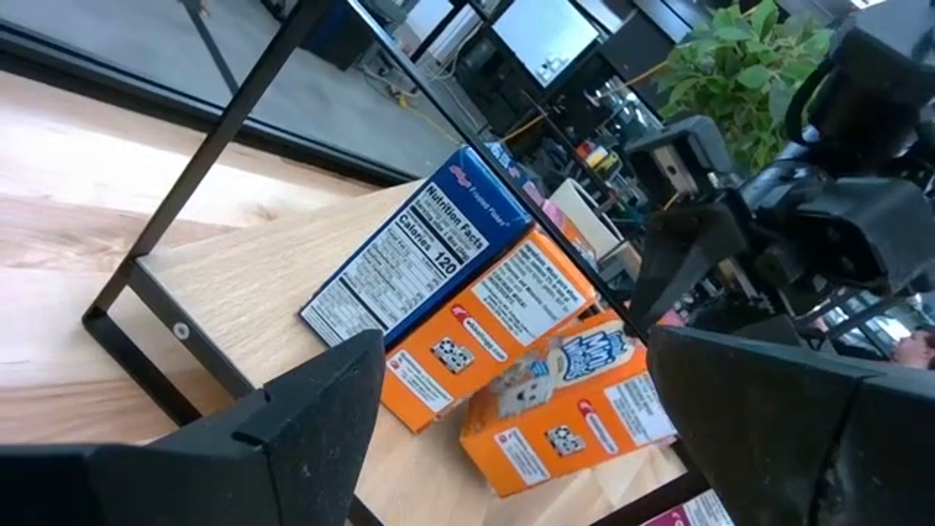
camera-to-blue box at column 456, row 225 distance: 19.0 cm
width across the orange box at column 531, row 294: 4.0 cm
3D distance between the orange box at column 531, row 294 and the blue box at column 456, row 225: 4.1 cm
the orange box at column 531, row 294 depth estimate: 19.4 cm
